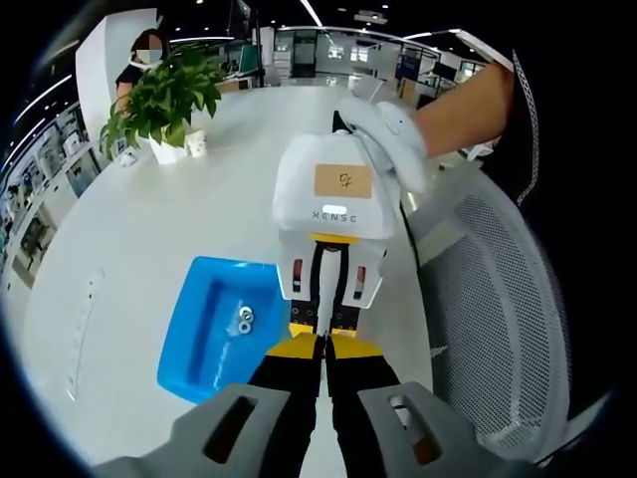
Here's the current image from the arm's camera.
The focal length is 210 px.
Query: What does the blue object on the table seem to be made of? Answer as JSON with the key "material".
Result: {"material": "plastic"}
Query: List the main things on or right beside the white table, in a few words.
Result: potted plant, blue tray, small metal rings, power strip, white gripper, mesh chair
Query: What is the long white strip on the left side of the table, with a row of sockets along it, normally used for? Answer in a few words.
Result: powering several electrical devices
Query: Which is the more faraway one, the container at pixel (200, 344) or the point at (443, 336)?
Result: the point at (443, 336)
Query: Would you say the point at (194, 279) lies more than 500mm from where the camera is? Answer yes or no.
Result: no
